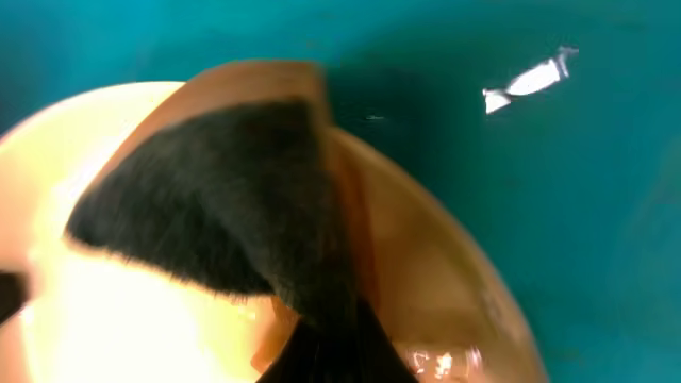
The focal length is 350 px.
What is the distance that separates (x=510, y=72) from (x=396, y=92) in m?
0.03

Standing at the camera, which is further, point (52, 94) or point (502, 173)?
point (52, 94)

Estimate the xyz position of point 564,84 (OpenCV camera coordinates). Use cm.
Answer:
(5.4, -2.5, 8.2)

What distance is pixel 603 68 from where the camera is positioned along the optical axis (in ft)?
0.26

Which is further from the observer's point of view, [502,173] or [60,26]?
[60,26]

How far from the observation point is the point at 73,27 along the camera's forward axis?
0.353ft

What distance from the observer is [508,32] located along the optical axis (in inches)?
3.23

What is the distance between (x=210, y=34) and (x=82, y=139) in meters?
0.06

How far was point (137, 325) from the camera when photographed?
0.12m

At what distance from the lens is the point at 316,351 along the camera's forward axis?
0.229ft

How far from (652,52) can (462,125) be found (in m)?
0.04

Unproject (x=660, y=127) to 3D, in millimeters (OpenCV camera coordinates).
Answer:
(74, -14, 79)

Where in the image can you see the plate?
(458, 298)

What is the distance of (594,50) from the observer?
0.08 meters

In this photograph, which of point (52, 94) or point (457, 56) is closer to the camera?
point (457, 56)

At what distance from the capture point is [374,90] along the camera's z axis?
0.09m

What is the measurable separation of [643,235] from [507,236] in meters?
0.03

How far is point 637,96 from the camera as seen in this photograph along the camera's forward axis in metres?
0.08
